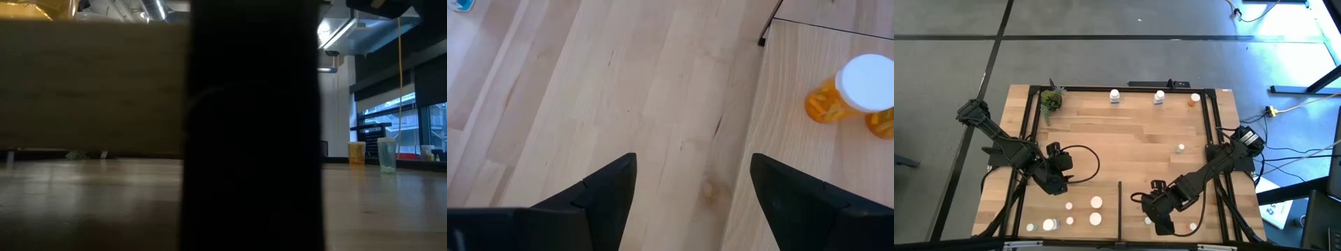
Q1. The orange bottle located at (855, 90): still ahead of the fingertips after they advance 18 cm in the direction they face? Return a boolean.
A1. False

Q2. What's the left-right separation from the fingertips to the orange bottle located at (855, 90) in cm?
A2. Right 12.9 cm.

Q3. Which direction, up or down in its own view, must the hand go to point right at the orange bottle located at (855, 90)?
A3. Up.

